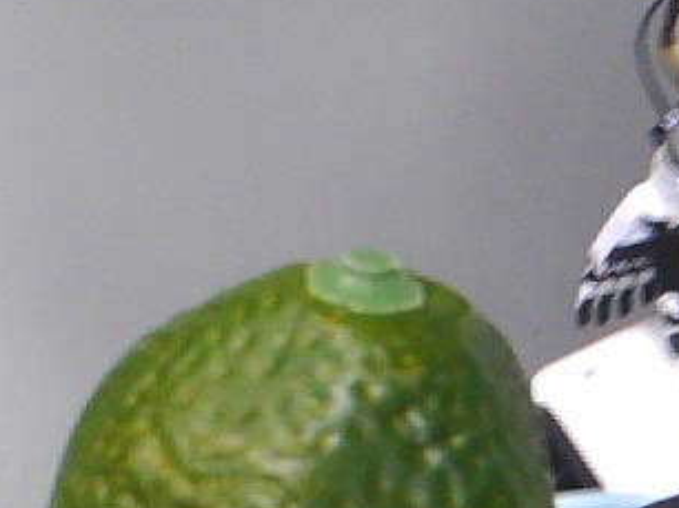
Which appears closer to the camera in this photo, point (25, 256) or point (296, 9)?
point (25, 256)

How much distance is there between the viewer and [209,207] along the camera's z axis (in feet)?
4.716

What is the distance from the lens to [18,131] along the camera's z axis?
1.460 metres

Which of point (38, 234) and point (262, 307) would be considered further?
point (38, 234)

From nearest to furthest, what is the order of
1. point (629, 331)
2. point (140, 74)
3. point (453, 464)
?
point (453, 464) < point (629, 331) < point (140, 74)

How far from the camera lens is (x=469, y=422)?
0.351 ft

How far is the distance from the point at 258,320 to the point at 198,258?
1290 mm

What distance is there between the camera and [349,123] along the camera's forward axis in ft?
5.096

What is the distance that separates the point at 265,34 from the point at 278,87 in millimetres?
105

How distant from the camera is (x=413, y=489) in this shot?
10.0cm

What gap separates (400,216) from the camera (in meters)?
1.472

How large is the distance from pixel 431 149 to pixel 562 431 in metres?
0.658

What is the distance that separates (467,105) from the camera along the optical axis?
1.601 metres

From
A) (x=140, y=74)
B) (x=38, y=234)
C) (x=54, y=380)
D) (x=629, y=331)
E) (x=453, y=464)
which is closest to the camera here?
(x=453, y=464)

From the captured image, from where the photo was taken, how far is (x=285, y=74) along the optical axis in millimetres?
1592

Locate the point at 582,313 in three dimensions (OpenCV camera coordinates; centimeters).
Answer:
(22.9, 5.7, 105.1)

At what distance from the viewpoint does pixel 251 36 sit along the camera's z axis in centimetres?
162.6

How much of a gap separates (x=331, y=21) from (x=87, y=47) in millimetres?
366

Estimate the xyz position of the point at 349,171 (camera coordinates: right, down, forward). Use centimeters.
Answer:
(1.3, -11.2, 150.4)

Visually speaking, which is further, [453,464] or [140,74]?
[140,74]

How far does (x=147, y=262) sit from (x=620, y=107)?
2.410 feet

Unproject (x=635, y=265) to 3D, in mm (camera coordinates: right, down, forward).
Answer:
(259, 11, 982)

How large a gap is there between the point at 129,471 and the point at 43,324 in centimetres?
125.0
